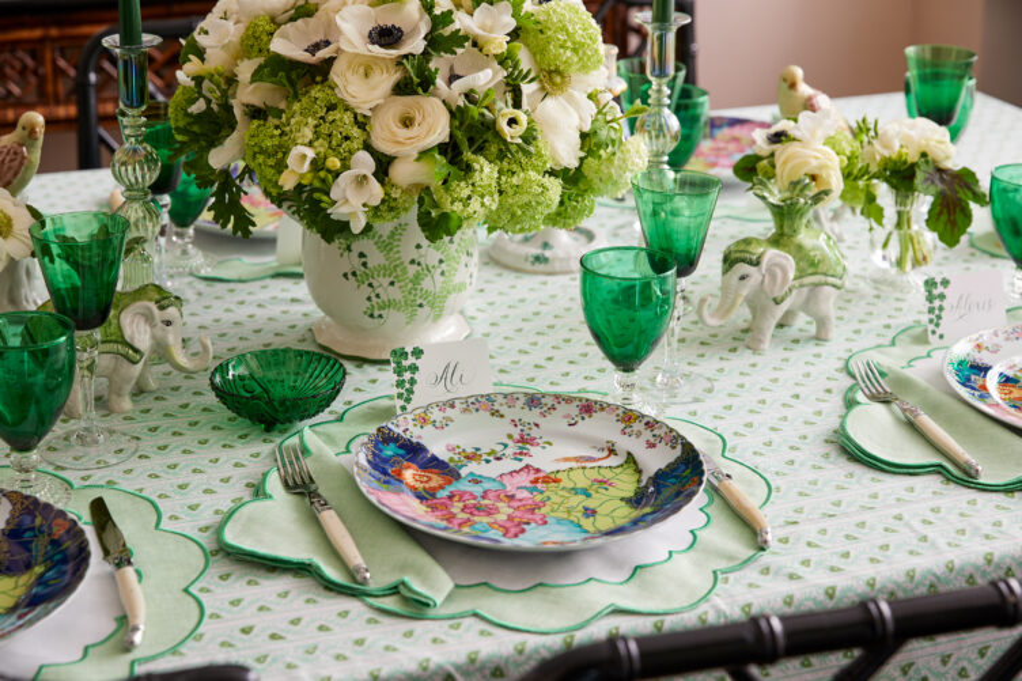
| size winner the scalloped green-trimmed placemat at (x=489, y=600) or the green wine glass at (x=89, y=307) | scalloped green-trimmed placemat |
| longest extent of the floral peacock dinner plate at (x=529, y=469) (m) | 0.28 |
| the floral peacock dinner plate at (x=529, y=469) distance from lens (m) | 1.54 |
